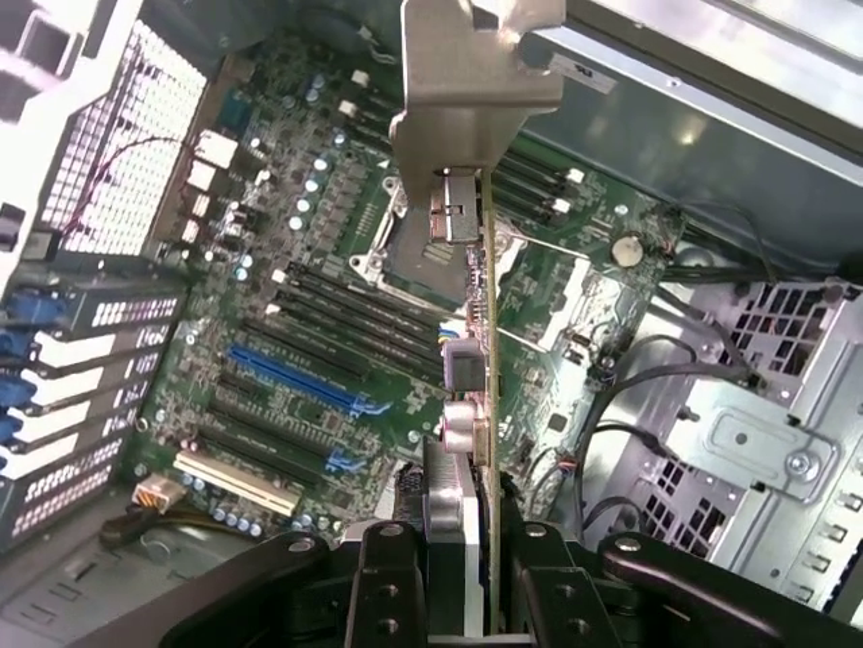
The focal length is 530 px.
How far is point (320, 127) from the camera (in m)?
0.345
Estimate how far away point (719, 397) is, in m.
0.277
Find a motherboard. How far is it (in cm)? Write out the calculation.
Pixel: (298, 390)
Endpoints: (182, 235), (579, 420)
Size in pixels = √((579 - 182)² + (420 - 235)²) = 438 px
Real size ≈ 28.9 cm
Distance from the camera = focal length × real size / size in pixels = 530 × 28.9 / 438 = 35.0 cm
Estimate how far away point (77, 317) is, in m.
0.249
